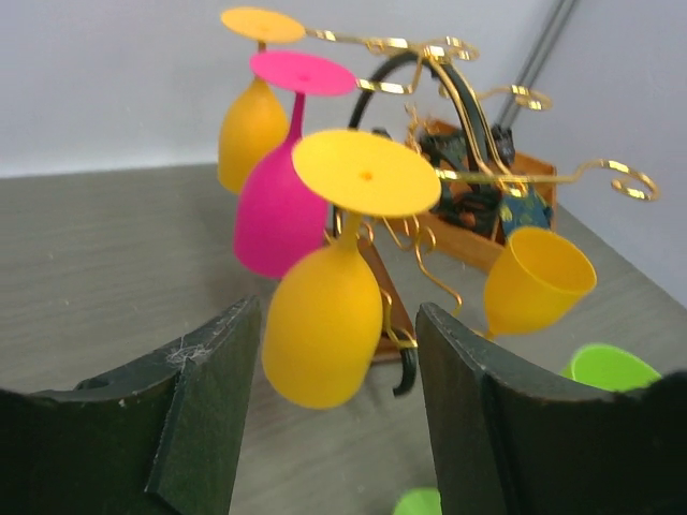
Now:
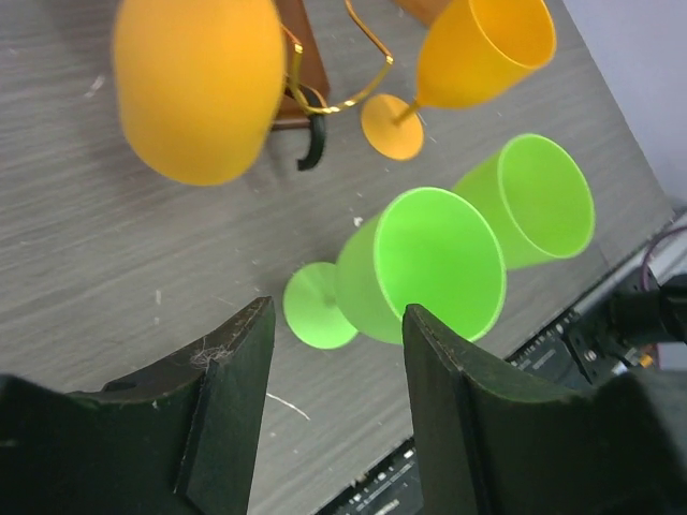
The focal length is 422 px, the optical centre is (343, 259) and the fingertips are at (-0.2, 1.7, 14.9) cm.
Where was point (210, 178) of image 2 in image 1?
[323, 402]
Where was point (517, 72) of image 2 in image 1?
[570, 298]
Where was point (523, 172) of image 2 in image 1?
[594, 379]
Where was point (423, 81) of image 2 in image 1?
[491, 314]
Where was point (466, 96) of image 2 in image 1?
[531, 321]
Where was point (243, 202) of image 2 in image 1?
[347, 430]
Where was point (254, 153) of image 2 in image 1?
[358, 382]
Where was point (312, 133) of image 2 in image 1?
[404, 365]
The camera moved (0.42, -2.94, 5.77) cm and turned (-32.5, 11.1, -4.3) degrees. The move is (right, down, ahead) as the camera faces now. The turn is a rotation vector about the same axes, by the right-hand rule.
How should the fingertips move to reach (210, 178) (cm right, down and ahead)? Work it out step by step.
Match in image 1: (323, 402)
Lens distortion: small
Without the rotation = (323, 402) rotated by (32.5, -11.1, 4.3) degrees = (237, 150)
Disparity in y = 150 - 178 = -28 px
Pixels from centre = 150 - 259 = -109 px
Depth = (focal length × move down - pixels from centre × move ahead) / disparity = (422 × (-2.94) - (-109) × 5.77) / (-28) = (-1240.68 - (-628.93)) / (-28) = -611.75 / (-28) = 21.8 cm
Right of the camera = (x - centre x) × depth / focal length = (210 - 343) × 21.8 / 422 = -6.9 cm
Down from the camera = (y - centre y) × depth / focal length = (178 - 259) × 21.8 / 422 = -4.2 cm
Offset = (right, down, depth) - fingertips = (-6.9, -4.2, 21.8) - (-0.2, 1.7, 14.9) = (-6.7, -5.9, 6.9) cm
Between the fingers? no
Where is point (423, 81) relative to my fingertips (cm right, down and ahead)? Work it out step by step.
Match in image 1: (491, 314)
Lens distortion: small
Without the rotation = (491, 314) rotated by (32.5, -11.1, 4.3) degrees = (415, 73)
Disparity in x = 415 - 423 = -8 px, too small to triangulate
Depth by eye ≈ 34.2 cm
Right of the camera ≈ 6.5 cm
Down from the camera ≈ -14.6 cm
Offset = (right, down, depth) - fingertips = (6.5, -14.6, 34.2) - (-0.2, 1.7, 14.9) = (6.7, -16.3, 19.3) cm
Between the fingers? no
